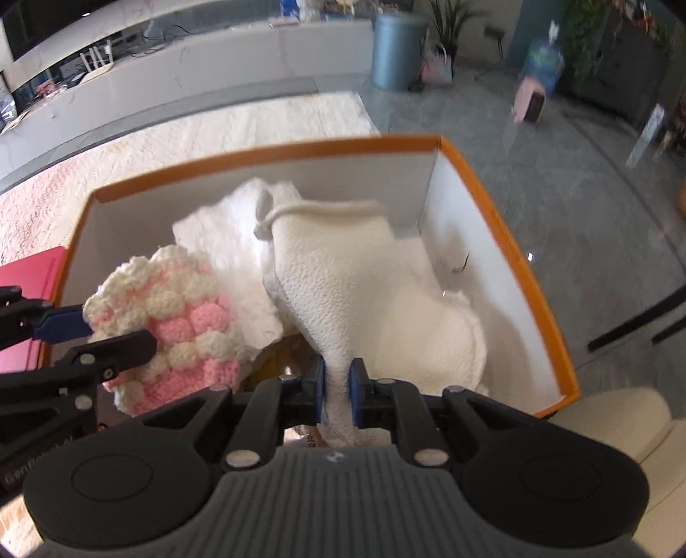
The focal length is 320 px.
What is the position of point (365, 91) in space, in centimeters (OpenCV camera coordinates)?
(12.8, -94.6, 130.1)

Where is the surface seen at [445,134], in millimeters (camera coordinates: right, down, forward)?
(433, -639, 1141)

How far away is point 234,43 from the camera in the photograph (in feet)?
3.649

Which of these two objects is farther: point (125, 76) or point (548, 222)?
point (125, 76)

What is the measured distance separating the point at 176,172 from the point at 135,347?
0.443ft

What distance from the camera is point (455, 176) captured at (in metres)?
0.219

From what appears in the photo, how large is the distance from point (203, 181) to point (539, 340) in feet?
0.809

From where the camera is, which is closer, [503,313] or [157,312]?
[157,312]

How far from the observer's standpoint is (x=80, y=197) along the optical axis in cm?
34.8

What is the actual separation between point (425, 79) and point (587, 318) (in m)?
1.327

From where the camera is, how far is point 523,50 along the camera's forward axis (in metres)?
1.458

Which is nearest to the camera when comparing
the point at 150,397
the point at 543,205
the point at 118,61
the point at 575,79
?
the point at 150,397

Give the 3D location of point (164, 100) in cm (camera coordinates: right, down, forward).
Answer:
(-89.3, -98.3, 125.3)

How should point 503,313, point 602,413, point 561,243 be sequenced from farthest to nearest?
1. point 561,243
2. point 602,413
3. point 503,313

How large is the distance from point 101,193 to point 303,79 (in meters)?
1.538

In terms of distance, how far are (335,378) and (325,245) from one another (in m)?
0.063

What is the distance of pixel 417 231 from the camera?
12.15 inches

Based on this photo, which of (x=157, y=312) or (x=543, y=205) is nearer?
(x=157, y=312)

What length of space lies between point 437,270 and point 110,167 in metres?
0.488

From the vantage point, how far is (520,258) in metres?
0.168

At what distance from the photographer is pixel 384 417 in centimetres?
8.6

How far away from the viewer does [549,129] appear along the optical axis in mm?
1278

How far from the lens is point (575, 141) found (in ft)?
4.137
